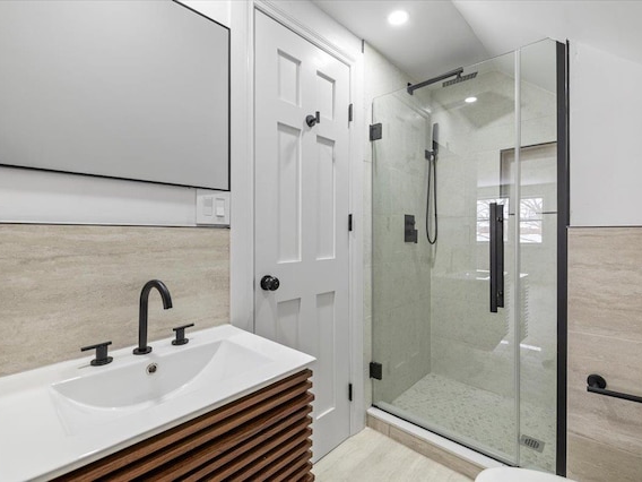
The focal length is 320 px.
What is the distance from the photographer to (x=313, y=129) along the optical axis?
5.69ft

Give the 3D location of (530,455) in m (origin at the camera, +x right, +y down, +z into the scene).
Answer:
(1.02, 1.04, 1.55)

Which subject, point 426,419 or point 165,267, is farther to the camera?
point 426,419

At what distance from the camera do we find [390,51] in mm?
2153

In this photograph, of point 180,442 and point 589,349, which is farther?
point 589,349

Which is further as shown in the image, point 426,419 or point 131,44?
point 426,419

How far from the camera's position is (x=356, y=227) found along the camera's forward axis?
1.99 meters

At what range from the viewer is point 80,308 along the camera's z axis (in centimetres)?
102

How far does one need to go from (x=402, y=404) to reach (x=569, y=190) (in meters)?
1.56

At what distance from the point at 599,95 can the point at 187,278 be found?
5.87 feet

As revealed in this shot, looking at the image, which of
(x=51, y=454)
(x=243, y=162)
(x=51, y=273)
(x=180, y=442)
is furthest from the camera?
(x=243, y=162)

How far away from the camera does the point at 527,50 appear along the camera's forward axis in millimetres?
1560

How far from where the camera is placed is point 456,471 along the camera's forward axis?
1.67m

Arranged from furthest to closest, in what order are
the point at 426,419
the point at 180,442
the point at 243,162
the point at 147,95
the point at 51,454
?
1. the point at 426,419
2. the point at 243,162
3. the point at 147,95
4. the point at 180,442
5. the point at 51,454

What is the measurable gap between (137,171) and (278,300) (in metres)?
0.82

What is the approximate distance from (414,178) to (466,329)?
101cm

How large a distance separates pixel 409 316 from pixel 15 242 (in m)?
1.97

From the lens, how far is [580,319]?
132 centimetres

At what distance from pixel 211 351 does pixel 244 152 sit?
32.6 inches

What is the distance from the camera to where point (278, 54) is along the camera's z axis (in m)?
1.57

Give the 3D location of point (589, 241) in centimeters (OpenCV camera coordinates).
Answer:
(110, 0, 130)

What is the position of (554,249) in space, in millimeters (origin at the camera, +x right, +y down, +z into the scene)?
(1063, 38, 1448)

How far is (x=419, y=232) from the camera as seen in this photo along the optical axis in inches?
82.6
